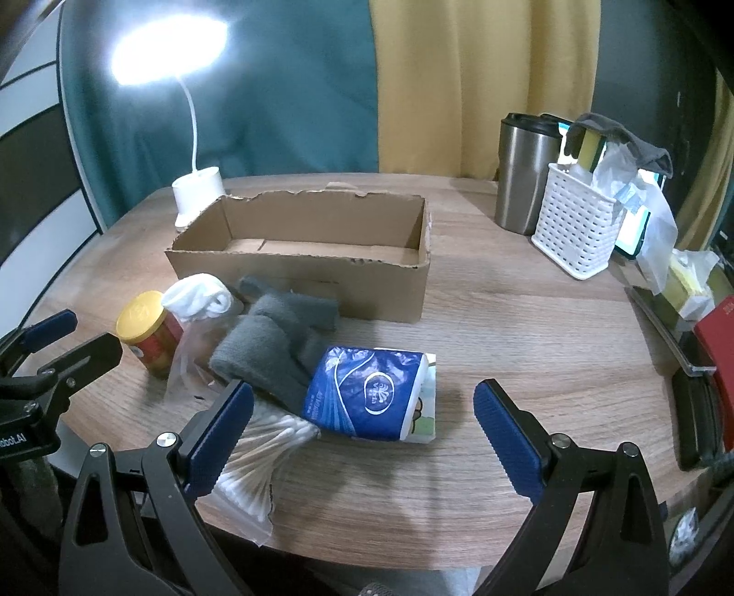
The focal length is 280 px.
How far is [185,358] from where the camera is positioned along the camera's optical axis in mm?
175

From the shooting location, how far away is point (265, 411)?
0.531 ft

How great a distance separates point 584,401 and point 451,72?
0.50 meters

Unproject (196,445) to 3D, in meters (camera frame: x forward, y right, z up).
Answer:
(0.064, -0.049, -0.041)

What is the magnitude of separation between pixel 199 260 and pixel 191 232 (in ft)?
0.23

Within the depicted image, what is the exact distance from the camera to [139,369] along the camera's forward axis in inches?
8.37

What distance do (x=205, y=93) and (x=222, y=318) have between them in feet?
1.75

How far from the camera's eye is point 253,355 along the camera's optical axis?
0.17m

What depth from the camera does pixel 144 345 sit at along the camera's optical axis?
17.4 centimetres

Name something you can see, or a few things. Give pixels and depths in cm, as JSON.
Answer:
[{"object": "blue tissue pack", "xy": [367, 394], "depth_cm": 15.8}]

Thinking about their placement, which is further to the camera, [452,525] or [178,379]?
[178,379]

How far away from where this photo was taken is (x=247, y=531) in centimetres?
12.6

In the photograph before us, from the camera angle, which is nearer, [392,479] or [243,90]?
[392,479]

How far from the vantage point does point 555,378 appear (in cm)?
19.4

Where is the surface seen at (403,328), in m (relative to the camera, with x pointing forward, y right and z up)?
(0.245, 0.035, -0.022)

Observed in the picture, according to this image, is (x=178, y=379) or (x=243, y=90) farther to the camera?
(x=243, y=90)

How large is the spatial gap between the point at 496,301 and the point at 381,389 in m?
0.17

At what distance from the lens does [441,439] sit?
0.17 meters
